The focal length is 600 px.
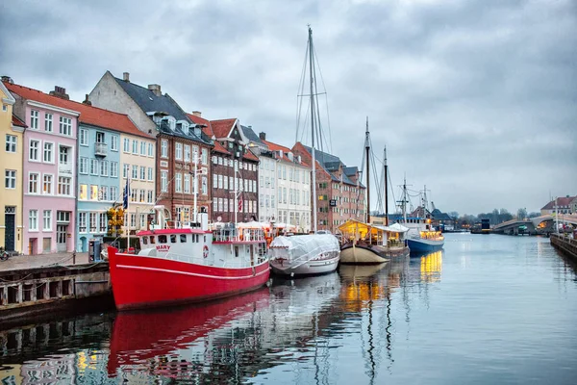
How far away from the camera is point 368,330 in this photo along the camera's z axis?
89.7 feet

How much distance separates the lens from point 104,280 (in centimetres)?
3566

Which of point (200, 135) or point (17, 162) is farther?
point (200, 135)

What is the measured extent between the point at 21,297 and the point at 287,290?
1978 centimetres

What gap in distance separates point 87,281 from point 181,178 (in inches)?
1313

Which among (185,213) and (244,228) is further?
(185,213)

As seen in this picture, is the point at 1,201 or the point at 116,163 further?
the point at 116,163

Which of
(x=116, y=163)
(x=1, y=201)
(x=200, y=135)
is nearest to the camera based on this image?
(x=1, y=201)

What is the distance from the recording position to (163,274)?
3278 centimetres

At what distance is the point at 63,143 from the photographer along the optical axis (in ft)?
171

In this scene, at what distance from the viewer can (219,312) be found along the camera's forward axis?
33.1 metres

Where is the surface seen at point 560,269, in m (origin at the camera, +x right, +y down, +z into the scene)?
(27.27, 7.77, 60.38)

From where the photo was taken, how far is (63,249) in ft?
168

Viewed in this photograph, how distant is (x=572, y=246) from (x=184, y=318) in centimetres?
6315

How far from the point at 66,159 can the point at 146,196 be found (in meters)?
11.1

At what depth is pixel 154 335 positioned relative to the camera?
86.3 ft

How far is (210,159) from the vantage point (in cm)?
7312

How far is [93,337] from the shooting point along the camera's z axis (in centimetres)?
2598

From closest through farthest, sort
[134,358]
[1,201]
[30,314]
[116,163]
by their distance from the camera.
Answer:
1. [134,358]
2. [30,314]
3. [1,201]
4. [116,163]

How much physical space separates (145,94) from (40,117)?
66.9 ft

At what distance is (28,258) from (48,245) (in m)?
7.63

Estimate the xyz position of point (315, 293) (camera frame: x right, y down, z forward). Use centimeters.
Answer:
(192, 705, 4219)

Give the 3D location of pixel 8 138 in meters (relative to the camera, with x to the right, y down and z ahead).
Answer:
(-21.85, -4.23, 46.88)
